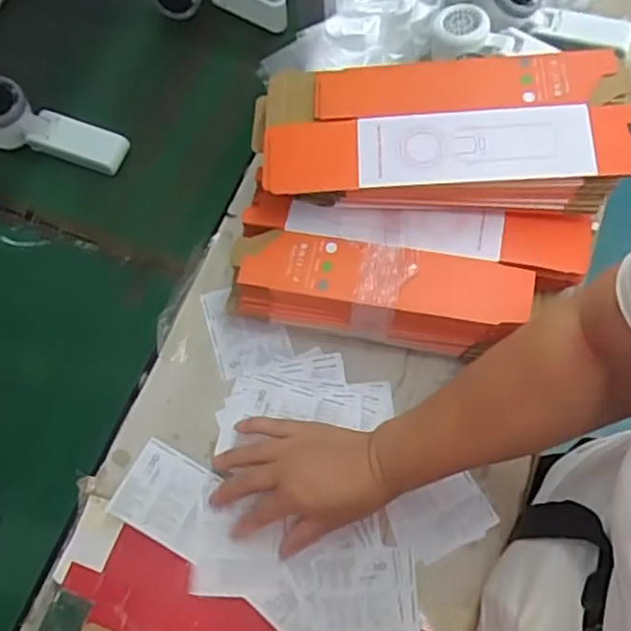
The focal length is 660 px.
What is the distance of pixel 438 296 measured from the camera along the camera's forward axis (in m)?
0.51

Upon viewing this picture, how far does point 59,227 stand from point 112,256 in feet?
0.23

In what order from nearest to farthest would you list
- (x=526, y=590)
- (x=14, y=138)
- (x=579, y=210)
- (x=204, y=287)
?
(x=526, y=590) < (x=579, y=210) < (x=204, y=287) < (x=14, y=138)

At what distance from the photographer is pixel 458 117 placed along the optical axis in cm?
50.8

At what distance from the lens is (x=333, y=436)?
0.52 meters

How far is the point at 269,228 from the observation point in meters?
0.55

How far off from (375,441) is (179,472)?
17.5 centimetres

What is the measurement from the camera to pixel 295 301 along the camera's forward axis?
54.2cm

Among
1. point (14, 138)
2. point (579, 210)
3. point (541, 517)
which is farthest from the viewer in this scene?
point (14, 138)

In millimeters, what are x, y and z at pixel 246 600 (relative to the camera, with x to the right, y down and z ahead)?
(-55, 227, 519)

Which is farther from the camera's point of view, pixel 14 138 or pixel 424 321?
pixel 14 138

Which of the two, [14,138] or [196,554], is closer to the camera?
[196,554]

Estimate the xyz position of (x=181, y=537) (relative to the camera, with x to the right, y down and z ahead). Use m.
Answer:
(-0.110, 0.183, 0.537)

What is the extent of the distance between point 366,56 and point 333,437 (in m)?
0.40

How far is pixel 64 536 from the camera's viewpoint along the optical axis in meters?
0.55

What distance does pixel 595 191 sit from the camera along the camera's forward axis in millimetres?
500

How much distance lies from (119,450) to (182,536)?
94mm

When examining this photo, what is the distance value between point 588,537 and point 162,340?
400 millimetres

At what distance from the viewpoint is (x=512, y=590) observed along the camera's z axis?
38.4 cm

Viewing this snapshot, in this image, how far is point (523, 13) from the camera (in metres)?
0.68

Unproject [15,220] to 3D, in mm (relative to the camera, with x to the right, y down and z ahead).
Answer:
(-310, -98, 682)

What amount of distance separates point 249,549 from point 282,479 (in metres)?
0.08

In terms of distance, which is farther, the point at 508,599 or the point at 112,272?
the point at 112,272
